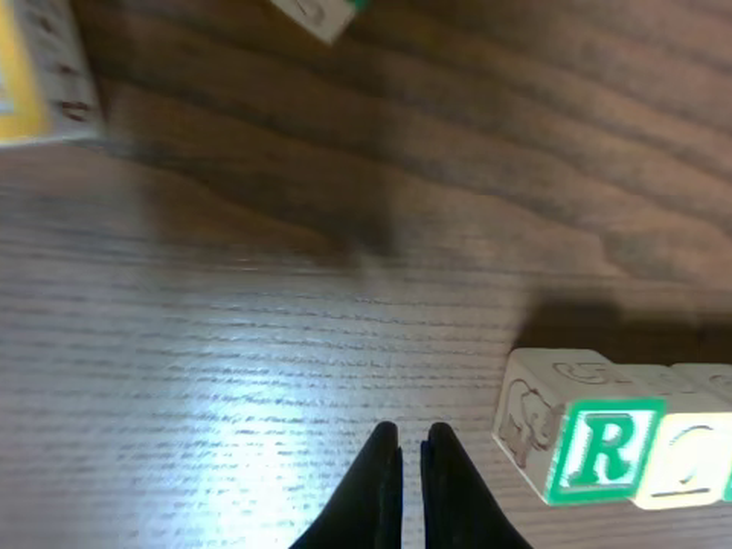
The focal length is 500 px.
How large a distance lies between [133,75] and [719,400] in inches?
6.64

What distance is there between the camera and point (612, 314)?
0.14 meters

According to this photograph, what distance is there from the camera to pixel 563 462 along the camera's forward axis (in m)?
0.12

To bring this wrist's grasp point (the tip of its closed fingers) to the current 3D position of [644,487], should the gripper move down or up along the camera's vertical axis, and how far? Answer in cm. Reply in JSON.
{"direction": "down", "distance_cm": 2.3}

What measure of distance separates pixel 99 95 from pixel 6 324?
0.05m

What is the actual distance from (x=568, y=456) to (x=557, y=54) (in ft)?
0.33

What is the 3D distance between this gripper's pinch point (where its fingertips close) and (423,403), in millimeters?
45

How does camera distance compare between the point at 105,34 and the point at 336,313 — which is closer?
the point at 105,34

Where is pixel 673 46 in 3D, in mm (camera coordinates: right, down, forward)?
(83, -62, 126)

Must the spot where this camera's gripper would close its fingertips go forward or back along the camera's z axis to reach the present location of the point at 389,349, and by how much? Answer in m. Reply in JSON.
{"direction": "forward", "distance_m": 0.038}

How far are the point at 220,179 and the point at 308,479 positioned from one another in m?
0.08

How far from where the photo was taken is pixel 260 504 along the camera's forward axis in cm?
13.7

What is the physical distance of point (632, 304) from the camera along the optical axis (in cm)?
14.6

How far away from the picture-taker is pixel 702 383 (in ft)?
0.47

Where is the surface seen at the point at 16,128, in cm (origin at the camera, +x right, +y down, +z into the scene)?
(-5.1, -2.1, 7.6)

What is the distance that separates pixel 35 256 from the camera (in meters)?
0.11

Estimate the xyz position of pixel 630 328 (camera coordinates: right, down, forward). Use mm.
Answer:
(83, 17, 148)

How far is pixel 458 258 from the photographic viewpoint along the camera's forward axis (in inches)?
5.10

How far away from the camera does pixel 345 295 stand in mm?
126

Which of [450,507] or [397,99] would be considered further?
[397,99]

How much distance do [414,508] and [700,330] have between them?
110 millimetres

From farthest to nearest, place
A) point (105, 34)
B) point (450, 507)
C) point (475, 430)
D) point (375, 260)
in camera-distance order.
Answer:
point (475, 430) → point (375, 260) → point (105, 34) → point (450, 507)

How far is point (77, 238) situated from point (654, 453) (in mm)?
148

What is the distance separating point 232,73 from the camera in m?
0.11

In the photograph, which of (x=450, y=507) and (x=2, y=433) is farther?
(x=2, y=433)

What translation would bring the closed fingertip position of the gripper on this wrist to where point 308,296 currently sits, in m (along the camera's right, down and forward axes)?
(-0.021, -0.028, 0.029)

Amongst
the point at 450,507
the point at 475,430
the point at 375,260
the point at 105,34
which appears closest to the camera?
the point at 450,507
